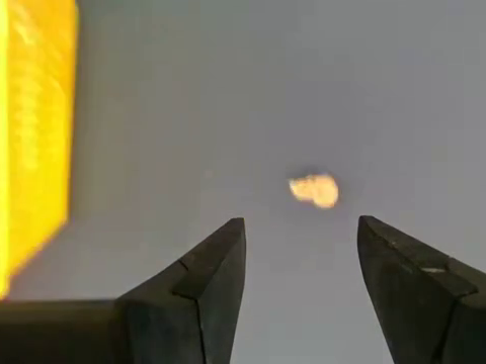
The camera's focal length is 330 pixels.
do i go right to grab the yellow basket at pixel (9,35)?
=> No
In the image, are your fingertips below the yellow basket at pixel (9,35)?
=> Yes
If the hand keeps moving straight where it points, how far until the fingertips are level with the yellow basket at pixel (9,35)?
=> 37 millimetres
